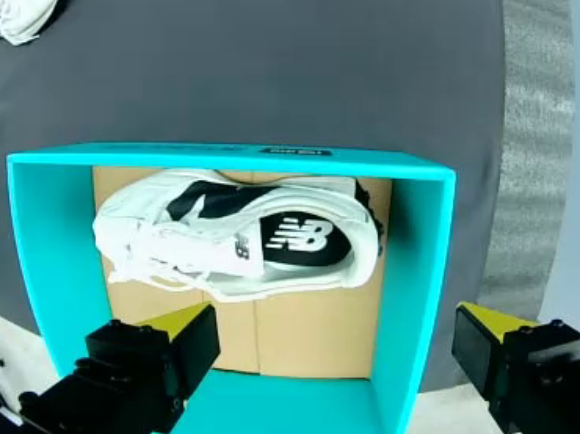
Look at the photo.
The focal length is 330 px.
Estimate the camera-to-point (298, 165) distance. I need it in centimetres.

19.9cm

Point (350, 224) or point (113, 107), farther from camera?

Point (113, 107)

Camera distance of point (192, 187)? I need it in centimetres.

29.0cm

